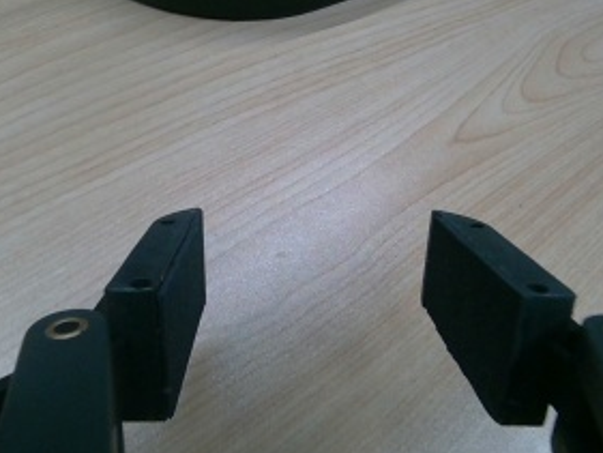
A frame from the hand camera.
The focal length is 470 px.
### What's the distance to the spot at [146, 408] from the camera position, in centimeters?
Approx. 7.0 centimeters

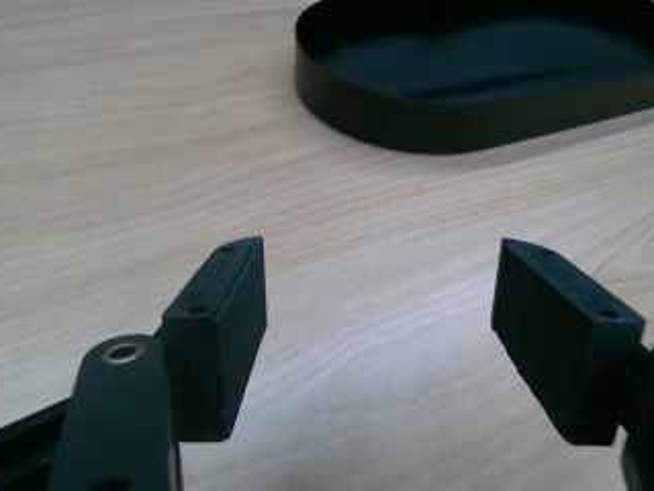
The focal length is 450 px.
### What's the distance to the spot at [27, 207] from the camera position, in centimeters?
Approx. 19.7 centimeters

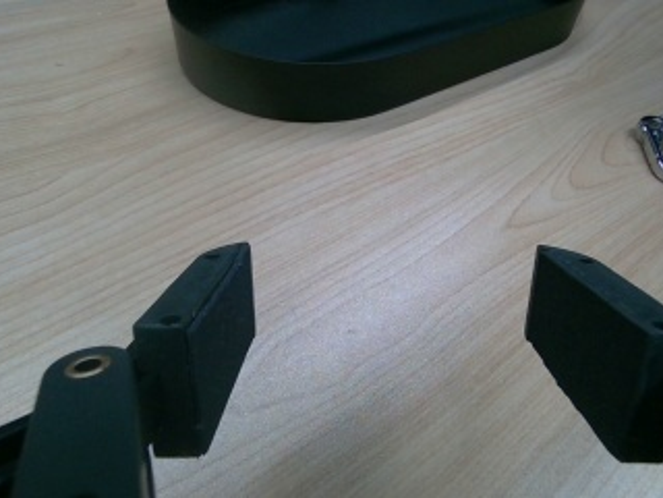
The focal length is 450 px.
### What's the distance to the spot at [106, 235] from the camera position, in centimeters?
Approx. 17.4 centimeters

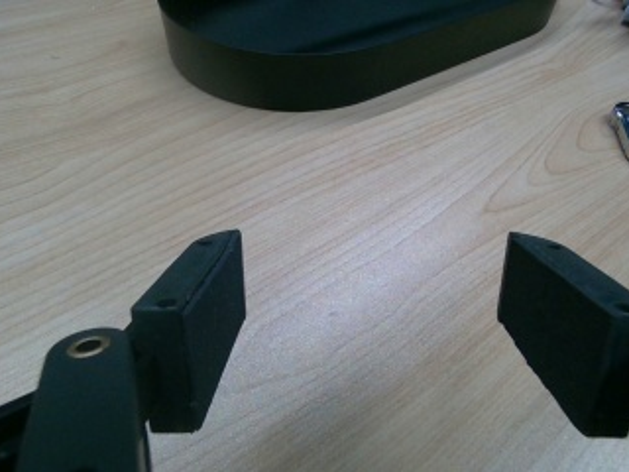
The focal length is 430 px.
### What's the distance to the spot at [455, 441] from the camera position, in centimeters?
Approx. 12.3 centimeters

